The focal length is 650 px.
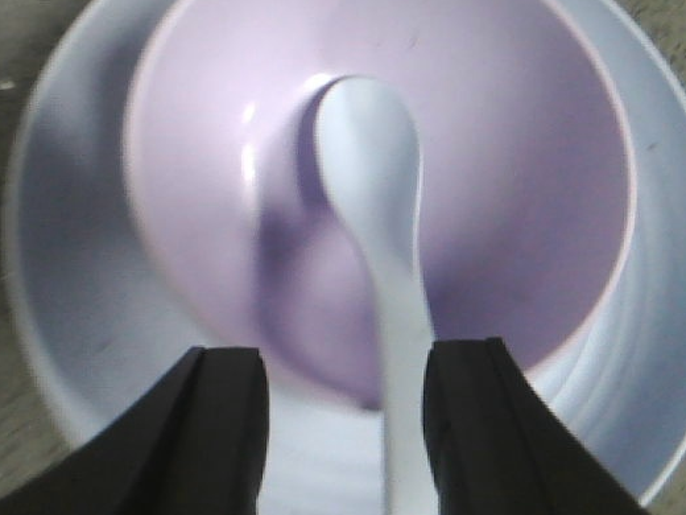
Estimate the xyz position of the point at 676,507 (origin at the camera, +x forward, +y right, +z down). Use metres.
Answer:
(0.237, 0.118, 0.089)

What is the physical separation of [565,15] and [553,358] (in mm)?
96

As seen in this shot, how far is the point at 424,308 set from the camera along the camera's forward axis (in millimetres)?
168

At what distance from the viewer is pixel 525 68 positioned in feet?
0.640

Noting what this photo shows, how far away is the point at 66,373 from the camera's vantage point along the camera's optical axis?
7.28 inches

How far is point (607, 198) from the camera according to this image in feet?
0.577

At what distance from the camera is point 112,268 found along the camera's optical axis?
0.198 metres

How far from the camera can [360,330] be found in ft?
0.632

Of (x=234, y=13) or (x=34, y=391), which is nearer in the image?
(x=234, y=13)

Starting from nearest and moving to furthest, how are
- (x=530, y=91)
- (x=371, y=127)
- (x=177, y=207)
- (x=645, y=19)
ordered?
(x=177, y=207) < (x=530, y=91) < (x=371, y=127) < (x=645, y=19)

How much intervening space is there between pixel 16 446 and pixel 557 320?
0.163 metres

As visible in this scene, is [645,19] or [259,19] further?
[645,19]

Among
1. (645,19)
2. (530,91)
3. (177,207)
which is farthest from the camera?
(645,19)

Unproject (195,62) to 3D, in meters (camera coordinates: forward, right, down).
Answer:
(0.180, -0.041, -0.054)

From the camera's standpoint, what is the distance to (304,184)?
212 mm

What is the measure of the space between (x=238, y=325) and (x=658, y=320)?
14.4 centimetres

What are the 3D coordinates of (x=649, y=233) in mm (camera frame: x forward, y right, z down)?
(228, 108, -9)

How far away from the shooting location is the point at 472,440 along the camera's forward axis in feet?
0.284

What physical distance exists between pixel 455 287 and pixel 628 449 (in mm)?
75

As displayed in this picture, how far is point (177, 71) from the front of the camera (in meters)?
0.175

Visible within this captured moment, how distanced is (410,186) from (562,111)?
0.176 feet

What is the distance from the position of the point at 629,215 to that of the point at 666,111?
0.078 metres

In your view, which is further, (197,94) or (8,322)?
(8,322)
